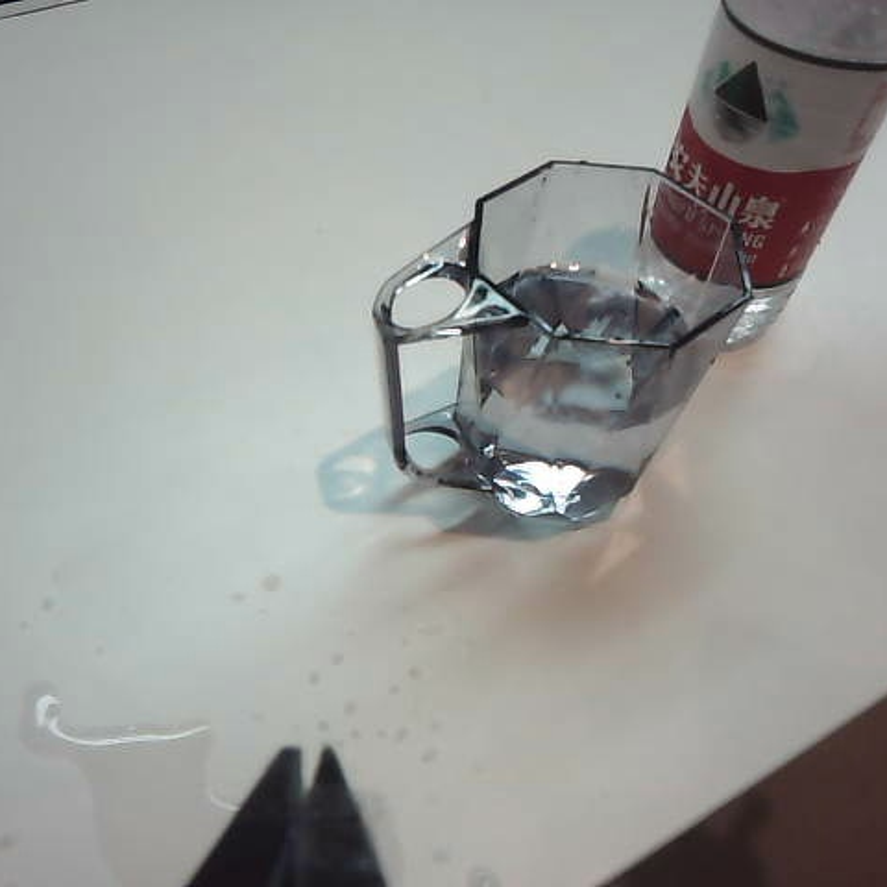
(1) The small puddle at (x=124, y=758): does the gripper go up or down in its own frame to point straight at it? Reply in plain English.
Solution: Move the gripper down.
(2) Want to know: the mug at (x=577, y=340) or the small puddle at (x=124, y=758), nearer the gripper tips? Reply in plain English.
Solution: The answer is the mug.
